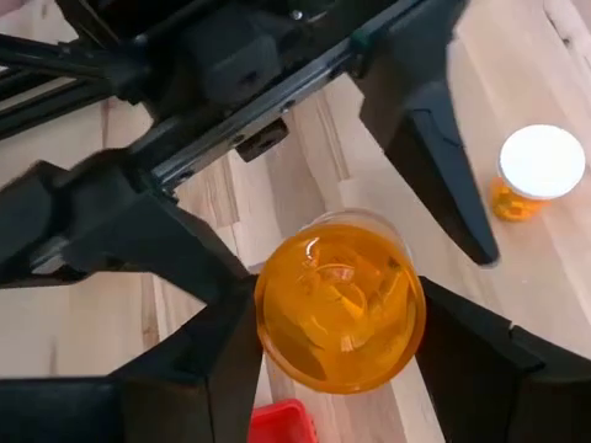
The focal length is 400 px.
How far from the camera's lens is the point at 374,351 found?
88 mm

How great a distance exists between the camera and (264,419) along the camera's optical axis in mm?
273

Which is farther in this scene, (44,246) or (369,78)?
(369,78)

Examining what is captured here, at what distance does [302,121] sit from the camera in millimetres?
356

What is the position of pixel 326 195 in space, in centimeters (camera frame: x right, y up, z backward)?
(2.6, 2.2, -33.0)

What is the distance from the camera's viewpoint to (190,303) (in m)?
0.335

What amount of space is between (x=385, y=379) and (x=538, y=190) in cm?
18.9

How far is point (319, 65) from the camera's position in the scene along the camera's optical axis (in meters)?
0.129

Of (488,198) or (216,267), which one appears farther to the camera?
(488,198)

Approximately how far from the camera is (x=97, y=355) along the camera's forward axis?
0.346 m

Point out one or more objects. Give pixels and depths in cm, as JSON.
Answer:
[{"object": "translucent orange pill bottle", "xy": [340, 313], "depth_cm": 9.1}]

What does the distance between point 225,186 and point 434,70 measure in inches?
10.34

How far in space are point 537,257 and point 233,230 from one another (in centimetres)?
23.3

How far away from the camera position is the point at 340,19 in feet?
0.415

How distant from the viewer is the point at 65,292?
373 millimetres

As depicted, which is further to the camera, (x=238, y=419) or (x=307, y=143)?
(x=307, y=143)

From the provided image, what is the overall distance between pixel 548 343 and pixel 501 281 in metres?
0.232

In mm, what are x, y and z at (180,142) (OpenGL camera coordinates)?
(-35, 24, -123)
